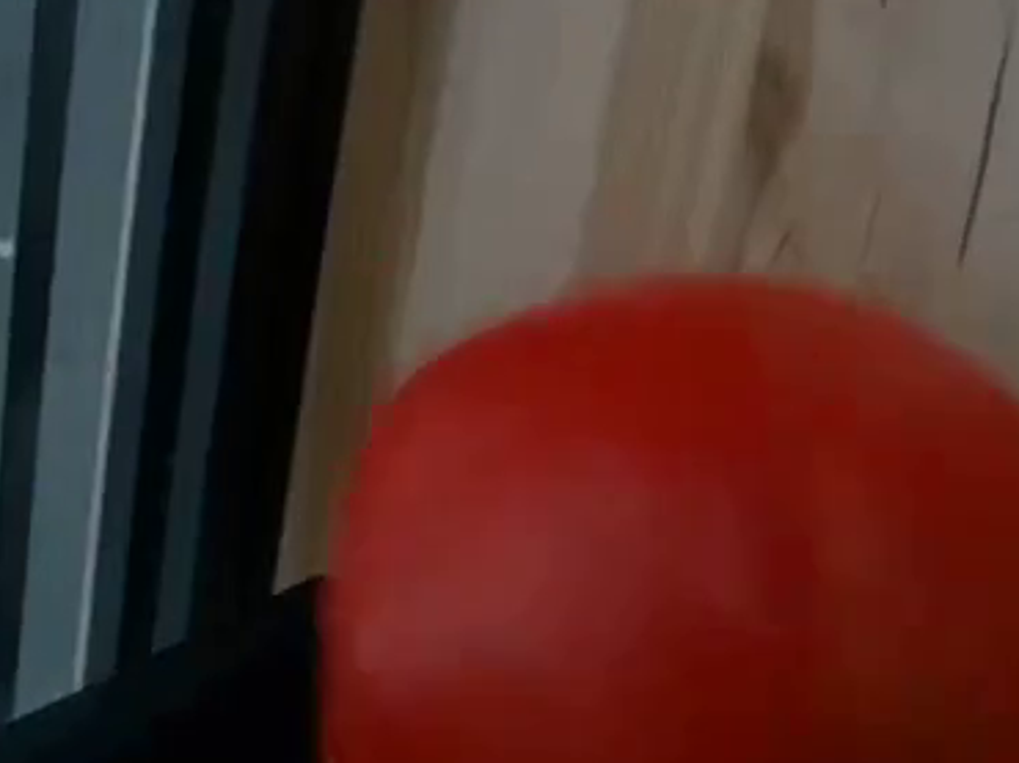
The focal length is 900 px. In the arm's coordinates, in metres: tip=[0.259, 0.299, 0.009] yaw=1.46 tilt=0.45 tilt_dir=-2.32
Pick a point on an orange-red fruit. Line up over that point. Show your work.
Orange-red fruit: at (736, 643)
Where the gripper would land: (682, 622)
Offset right in the picture ~ 0.017 m
Offset up in the picture ~ 0.011 m, ignoring height (the point only appears below the landing spot because of the viewpoint)
Picture right, in the arm's axes = (cos(yaw), sin(yaw)) = (cos(1.46), sin(1.46)) = (0.111, 0.994)
Picture up, in the arm's axes = (-sin(yaw), cos(yaw)) = (-0.994, 0.111)
Move = offset right * picture right + offset up * picture up = 0.017 * (0.111, 0.994) + 0.011 * (-0.994, 0.111) = (-0.009, 0.018) m
New position = tip + move = (0.259, 0.299) + (-0.009, 0.018) = (0.250, 0.317) m
Length of the move = sqrt((-0.009)**2 + 0.018**2) = 0.02012 m
Already lined up (within 0.02 m)? 0.02012 >= 0.02, so no
